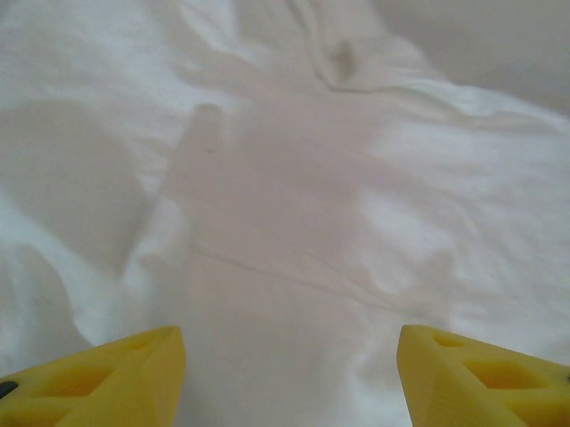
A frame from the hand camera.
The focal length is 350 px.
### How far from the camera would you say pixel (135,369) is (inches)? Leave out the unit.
2.7

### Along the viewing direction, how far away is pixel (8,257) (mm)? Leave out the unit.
132

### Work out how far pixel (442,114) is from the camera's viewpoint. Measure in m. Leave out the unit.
0.254

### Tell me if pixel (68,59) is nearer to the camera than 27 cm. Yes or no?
yes

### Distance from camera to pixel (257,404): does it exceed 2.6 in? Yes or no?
yes

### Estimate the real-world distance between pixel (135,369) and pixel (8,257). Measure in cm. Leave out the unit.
10.0

